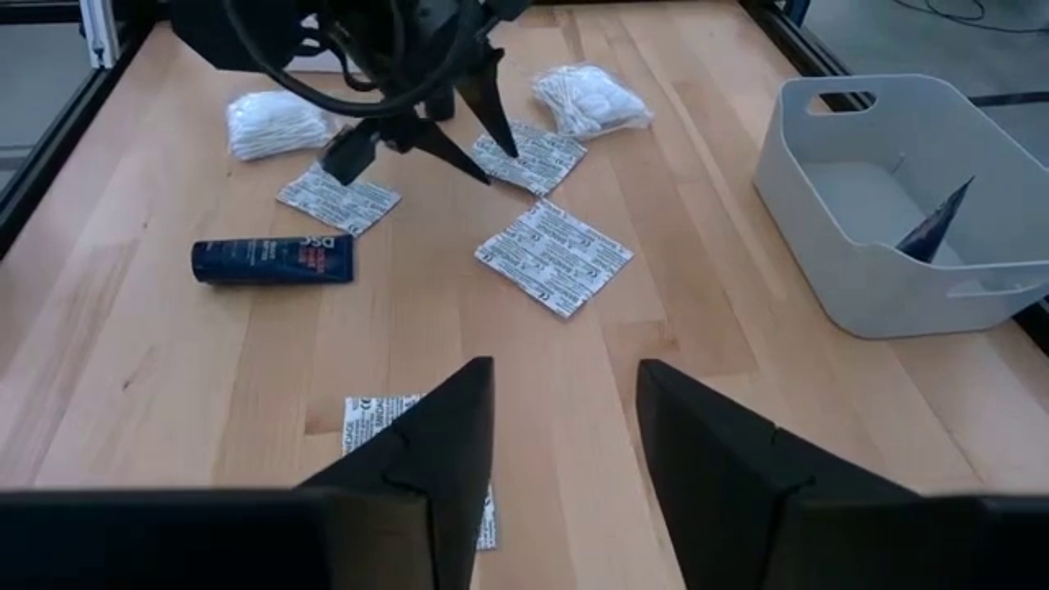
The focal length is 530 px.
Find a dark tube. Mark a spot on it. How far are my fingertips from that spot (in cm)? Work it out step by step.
Where the fingertips would meet: pixel (572, 384), depth ≈ 10.9 cm
Dark tube: pixel (272, 259), depth ≈ 36.5 cm
Forward = object depth − fingertip depth = 36.5 − 10.9 = 25.6 cm
Right of the fingertips ≈ -18.1 cm
Down from the fingertips ≈ -4.2 cm
Straight-line distance = √(forward² + right² + down²) = √(25.6² + (-18.1)² + (-4.2)²) = 31.6 cm
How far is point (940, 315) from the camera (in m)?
0.335
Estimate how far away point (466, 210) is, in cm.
42.5
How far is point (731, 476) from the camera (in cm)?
7.0
